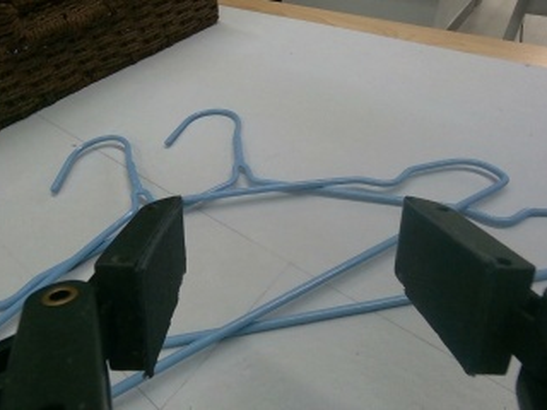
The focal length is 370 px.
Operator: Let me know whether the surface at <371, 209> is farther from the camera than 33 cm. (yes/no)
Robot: no
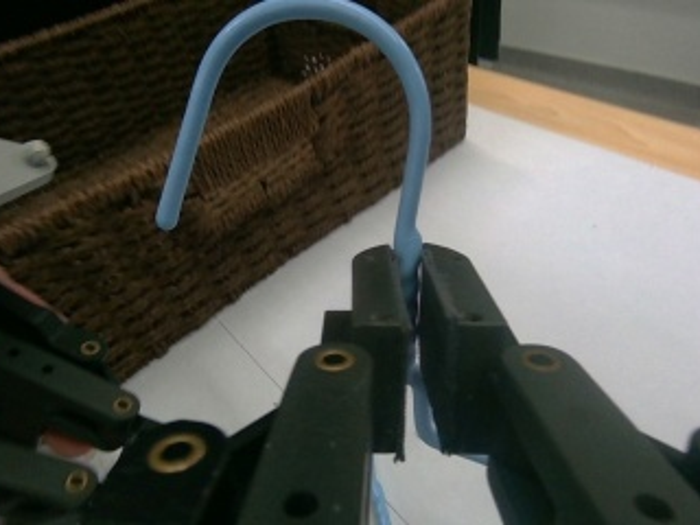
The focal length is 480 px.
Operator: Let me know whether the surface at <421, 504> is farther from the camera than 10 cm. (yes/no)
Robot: yes
